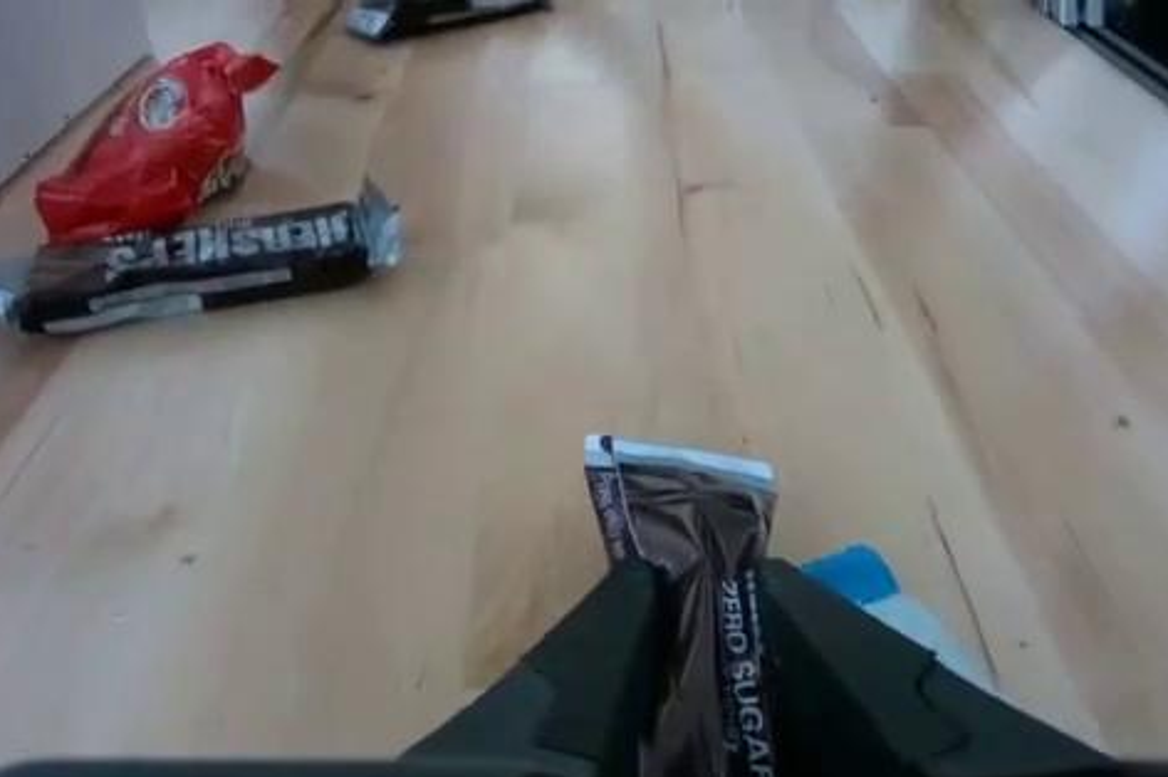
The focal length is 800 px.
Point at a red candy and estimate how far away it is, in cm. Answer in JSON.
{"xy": [159, 162], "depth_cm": 18.2}
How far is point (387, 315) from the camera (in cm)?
17.4
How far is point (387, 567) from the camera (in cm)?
12.6
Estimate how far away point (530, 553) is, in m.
0.130
